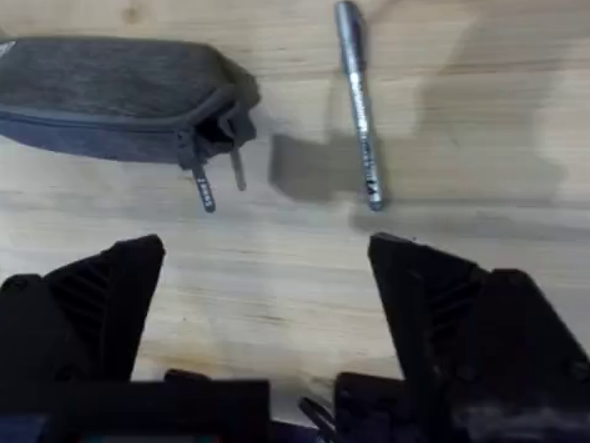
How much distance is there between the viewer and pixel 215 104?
285 mm

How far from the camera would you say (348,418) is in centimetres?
40.0

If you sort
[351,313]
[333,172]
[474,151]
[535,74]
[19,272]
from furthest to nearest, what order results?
[19,272]
[351,313]
[333,172]
[474,151]
[535,74]

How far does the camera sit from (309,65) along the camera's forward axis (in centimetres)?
31.5

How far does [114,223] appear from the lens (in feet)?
1.32

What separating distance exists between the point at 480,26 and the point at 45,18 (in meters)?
0.32

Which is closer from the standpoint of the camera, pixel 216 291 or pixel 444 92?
pixel 444 92

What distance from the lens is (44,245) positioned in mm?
431

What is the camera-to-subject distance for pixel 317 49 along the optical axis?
1.017 ft

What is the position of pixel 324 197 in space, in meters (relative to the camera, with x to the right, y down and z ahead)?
(0.022, -0.018, 0.347)

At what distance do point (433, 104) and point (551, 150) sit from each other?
0.258ft

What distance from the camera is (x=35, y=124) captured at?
27.5 cm

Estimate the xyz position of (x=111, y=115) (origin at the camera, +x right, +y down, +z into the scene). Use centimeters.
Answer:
(-11.0, -6.4, 26.6)

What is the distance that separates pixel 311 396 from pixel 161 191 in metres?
0.23

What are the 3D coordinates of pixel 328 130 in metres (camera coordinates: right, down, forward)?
(0.024, -0.065, 0.328)

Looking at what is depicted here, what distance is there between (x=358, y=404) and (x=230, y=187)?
21.2 cm

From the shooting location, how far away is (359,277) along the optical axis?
0.36 m

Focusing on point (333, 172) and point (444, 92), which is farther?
point (333, 172)

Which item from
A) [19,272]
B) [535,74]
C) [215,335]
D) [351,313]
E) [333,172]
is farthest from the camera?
[19,272]

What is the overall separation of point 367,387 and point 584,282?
0.588 ft

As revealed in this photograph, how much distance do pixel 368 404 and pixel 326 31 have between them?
295 mm

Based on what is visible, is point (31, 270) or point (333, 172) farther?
point (31, 270)

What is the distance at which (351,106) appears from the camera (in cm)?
31.8
